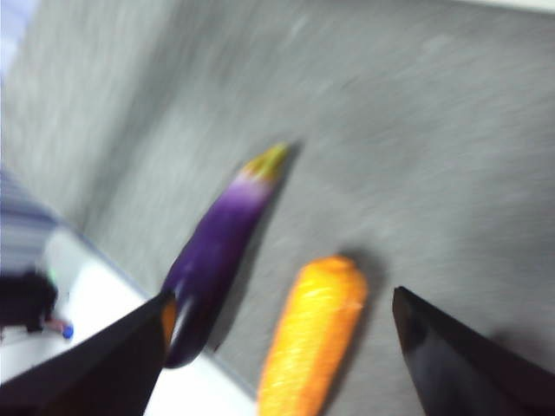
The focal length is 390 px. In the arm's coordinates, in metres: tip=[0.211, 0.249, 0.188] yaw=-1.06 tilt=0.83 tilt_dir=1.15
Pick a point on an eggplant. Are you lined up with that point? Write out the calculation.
Eggplant: at (201, 275)
Going straight down, the gripper lands at: (420, 309)
Gap right in the picture ≈ -0.157 m
Gap up in the picture ≈ 0.025 m
Picture right, in the arm's axes = (cos(yaw), sin(yaw)) = (cos(-1.06), sin(-1.06)) = (0.489, -0.872)
Picture up, in the arm's axes = (-sin(yaw), cos(yaw)) = (0.872, 0.489)
Move = gap right * picture right + gap up * picture up = -0.157 * (0.489, -0.872) + 0.025 * (0.872, 0.489) = (-0.055, 0.149) m
Target = tip + move = (0.211, 0.249) + (-0.055, 0.149) = (0.156, 0.398) m
Distance to move = sqrt((-0.055)^2 + 0.149^2) = 0.159 m
Lined up (within 0.02 m)? 0.159 >= 0.02, so no
